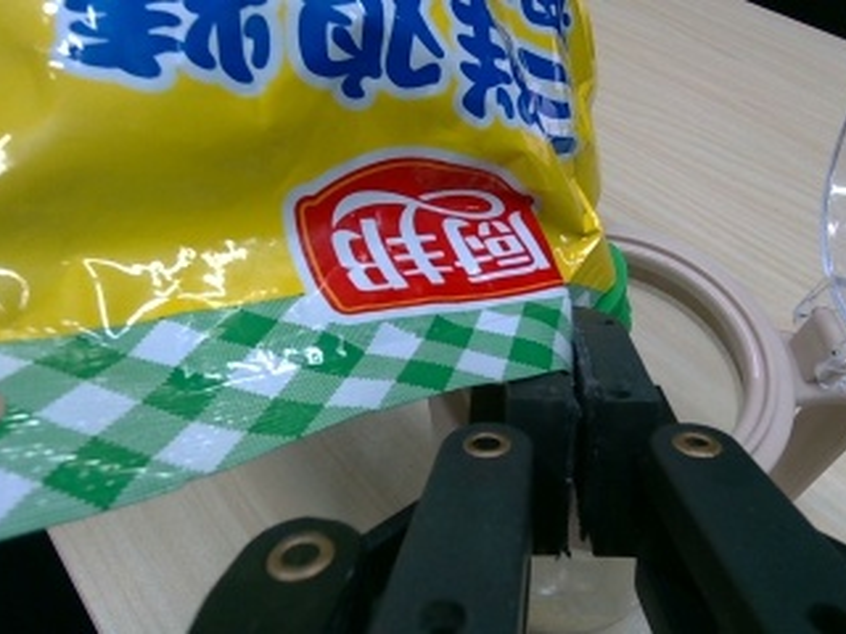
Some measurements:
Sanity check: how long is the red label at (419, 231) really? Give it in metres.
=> 0.038 metres.
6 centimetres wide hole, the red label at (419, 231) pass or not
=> Yes.
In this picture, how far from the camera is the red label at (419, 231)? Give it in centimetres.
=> 9.1 centimetres.
